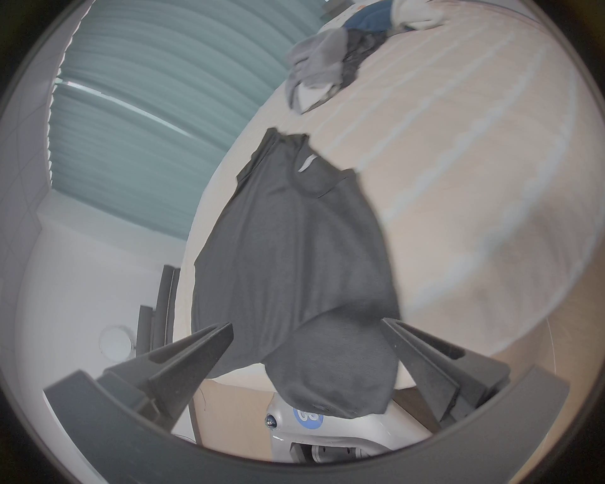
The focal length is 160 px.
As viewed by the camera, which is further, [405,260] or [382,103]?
[382,103]

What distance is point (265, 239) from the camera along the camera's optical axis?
27.0cm

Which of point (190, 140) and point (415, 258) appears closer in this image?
point (415, 258)

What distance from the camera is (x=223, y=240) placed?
0.42 m

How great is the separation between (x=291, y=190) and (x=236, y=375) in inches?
13.14

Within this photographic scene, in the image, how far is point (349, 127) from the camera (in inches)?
8.39

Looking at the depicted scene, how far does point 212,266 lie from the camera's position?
434 mm

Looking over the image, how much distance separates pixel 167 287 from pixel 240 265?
7.805 feet

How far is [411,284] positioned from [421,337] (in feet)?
0.20

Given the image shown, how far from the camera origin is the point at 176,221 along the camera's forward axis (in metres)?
1.98

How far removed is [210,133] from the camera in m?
1.25

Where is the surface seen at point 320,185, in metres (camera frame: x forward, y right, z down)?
(0.214, 0.025, -0.077)

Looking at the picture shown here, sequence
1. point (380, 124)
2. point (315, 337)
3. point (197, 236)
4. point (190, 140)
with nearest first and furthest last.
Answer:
point (315, 337) < point (380, 124) < point (197, 236) < point (190, 140)

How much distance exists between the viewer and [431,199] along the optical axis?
4.48 inches

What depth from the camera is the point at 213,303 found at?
0.35 metres

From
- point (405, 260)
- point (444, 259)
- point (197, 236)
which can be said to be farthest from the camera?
point (197, 236)

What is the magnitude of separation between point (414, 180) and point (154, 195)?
2.47 metres

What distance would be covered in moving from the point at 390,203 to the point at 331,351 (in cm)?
14.8

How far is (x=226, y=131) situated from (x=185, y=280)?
1.37 metres

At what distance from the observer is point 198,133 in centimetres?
121.7

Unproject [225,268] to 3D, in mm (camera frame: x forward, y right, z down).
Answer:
(357, -179, 62)

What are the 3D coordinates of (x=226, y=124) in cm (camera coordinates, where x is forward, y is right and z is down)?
(122.6, -69.9, -108.5)

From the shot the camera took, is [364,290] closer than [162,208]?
Yes
